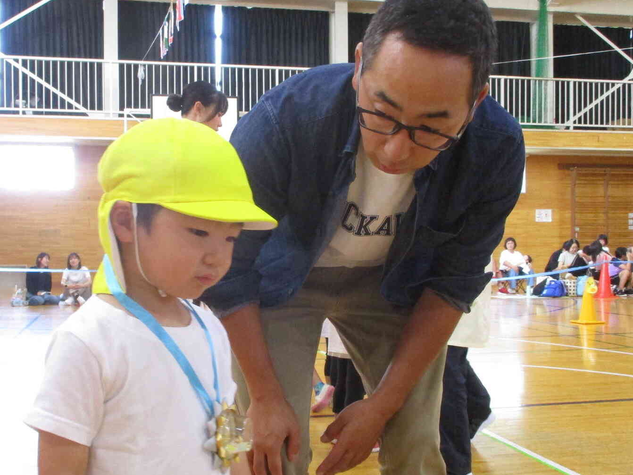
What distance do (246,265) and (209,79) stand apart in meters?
12.6

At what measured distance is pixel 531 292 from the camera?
1285 centimetres

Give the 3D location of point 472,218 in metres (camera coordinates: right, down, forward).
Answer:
(0.30, -0.04, 1.45)

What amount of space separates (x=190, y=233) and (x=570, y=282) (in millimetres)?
12395

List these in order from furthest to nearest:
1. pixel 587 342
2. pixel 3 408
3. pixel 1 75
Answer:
pixel 1 75
pixel 587 342
pixel 3 408

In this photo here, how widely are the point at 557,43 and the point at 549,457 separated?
14.5 metres

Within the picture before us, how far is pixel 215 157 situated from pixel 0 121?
1215 cm

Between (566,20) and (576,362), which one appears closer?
(576,362)

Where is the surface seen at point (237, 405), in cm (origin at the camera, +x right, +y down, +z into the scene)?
(-16, 35, 150)

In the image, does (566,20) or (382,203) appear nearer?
(382,203)

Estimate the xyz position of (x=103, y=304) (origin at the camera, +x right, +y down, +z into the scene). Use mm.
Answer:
(-298, 94, 1002)

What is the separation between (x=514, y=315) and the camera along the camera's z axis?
9.41 metres

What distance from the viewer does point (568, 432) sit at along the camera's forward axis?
11.3 ft

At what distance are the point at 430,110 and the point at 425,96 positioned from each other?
0.08 ft

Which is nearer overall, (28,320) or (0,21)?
(28,320)

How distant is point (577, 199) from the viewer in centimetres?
1543

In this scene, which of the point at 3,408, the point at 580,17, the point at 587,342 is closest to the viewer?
the point at 3,408

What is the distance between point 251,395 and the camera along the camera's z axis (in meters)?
1.37

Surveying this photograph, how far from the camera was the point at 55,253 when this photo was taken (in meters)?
13.2

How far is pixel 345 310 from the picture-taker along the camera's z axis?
5.13ft

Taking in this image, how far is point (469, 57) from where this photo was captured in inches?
45.4

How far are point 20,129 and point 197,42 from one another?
3993mm

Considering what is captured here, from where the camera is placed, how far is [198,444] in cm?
102
